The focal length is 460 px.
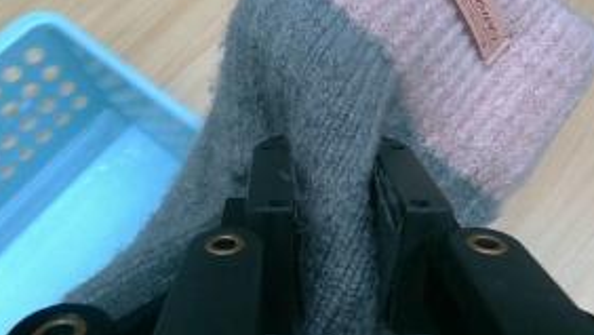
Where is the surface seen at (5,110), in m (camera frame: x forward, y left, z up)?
(0.248, 0.158, 0.031)

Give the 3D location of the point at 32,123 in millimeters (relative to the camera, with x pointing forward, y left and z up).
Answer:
(266, 154, 26)

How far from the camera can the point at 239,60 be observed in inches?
4.58

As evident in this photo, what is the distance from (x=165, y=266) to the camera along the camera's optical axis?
0.322 feet

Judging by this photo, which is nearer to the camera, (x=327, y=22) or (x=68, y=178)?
(x=327, y=22)

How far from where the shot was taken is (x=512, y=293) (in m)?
0.063

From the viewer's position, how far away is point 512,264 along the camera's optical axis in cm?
6.9

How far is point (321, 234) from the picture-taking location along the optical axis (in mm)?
93

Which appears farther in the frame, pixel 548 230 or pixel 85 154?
pixel 85 154

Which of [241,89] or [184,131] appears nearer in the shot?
[241,89]

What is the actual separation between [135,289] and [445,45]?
0.299 feet

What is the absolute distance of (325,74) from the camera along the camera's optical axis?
10.2 centimetres

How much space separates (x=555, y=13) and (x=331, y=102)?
7.5 centimetres

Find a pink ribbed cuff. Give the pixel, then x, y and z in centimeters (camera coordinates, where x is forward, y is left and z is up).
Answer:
[483,79], at (12.0, -4.9, 2.3)

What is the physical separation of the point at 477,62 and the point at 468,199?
36 mm

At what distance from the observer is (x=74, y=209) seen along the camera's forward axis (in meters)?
0.287

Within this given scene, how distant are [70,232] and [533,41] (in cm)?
26.9

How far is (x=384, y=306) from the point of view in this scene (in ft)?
0.294
